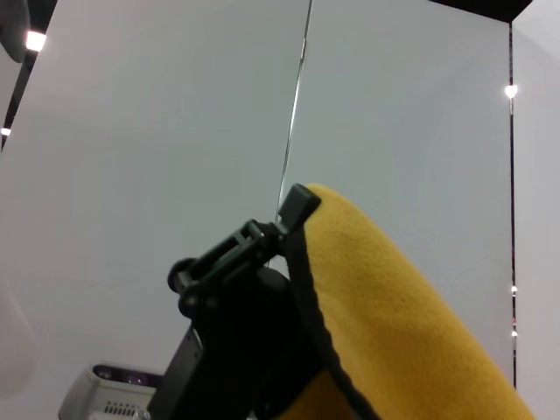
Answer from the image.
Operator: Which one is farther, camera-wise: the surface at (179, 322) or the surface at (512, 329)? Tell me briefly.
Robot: The surface at (512, 329) is the more distant one.
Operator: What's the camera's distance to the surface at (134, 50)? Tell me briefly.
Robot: The depth is 83.9 cm.
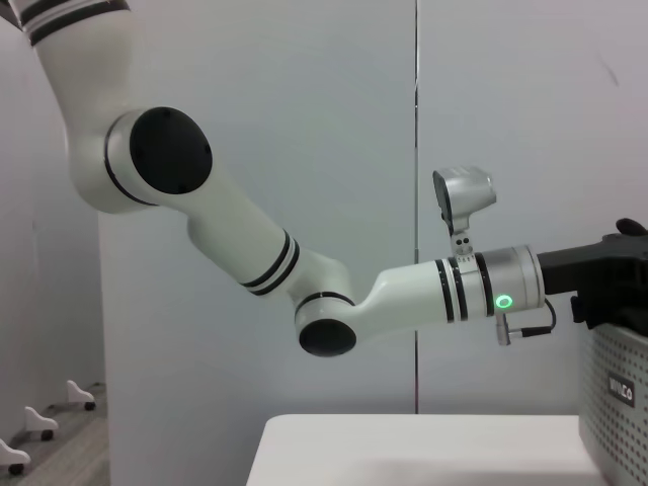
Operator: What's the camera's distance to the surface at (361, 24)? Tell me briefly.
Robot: The depth is 76.8 cm.
